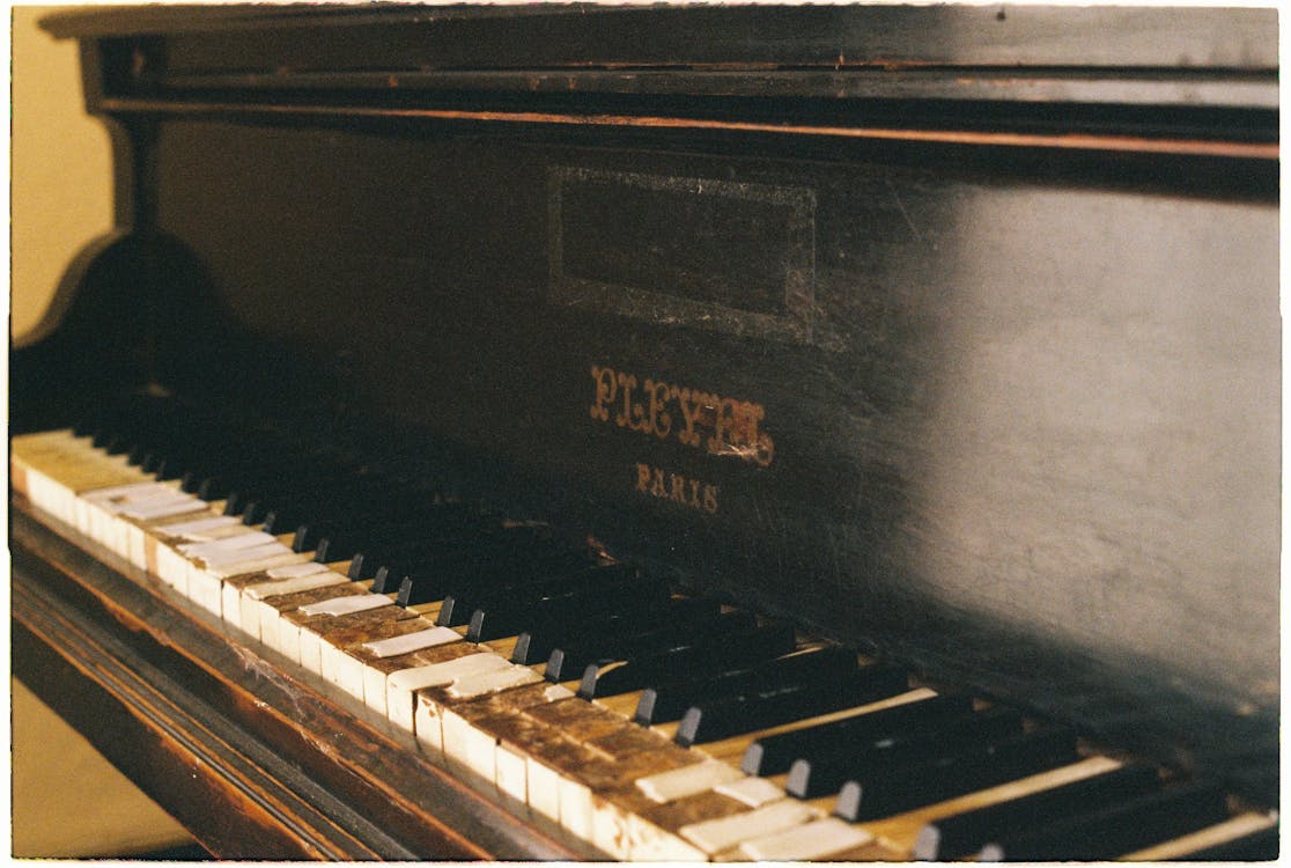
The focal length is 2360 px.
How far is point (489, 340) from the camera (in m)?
1.108
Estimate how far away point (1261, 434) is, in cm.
73.6
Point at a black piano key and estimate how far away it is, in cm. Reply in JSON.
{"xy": [1031, 813], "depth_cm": 74.5}
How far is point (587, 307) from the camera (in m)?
1.025
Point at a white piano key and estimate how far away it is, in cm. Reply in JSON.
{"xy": [747, 824], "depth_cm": 75.1}
